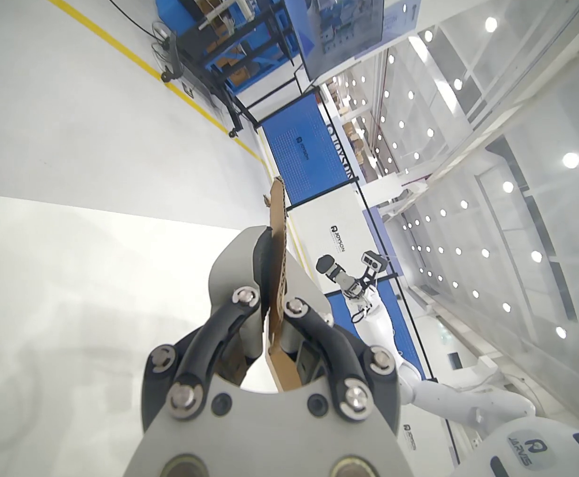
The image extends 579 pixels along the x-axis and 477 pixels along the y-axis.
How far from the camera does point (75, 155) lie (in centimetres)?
84.0

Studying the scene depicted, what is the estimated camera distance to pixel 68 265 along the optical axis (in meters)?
0.207

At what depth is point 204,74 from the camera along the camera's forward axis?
2.057 m

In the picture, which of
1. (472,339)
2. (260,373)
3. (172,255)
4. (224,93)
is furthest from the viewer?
(472,339)

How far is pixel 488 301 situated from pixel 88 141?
7054 millimetres

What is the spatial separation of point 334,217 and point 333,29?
2082 millimetres

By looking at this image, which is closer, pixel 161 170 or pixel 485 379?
pixel 161 170

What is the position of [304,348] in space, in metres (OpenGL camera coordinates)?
(0.006, -0.041, -0.084)

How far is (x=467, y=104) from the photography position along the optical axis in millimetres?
3582

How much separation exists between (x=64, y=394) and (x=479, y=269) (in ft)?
21.661

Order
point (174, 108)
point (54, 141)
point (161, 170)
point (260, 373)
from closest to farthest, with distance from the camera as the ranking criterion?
point (260, 373)
point (54, 141)
point (161, 170)
point (174, 108)

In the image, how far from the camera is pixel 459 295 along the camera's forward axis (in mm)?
6088

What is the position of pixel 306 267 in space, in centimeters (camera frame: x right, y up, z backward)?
(25.7, -44.2, -343.3)

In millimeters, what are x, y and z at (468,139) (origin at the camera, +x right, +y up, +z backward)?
(2831, 1561, -3641)

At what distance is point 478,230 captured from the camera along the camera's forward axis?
471.4 centimetres

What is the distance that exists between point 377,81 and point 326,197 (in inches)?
141.69

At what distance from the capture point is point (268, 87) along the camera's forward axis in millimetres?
3135

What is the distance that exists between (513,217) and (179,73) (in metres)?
5.121

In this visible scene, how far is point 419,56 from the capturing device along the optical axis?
386.3cm

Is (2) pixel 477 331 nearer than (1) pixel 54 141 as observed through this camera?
No

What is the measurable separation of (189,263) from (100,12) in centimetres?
201.5

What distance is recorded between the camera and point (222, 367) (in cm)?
7.2

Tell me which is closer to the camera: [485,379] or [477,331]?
[485,379]
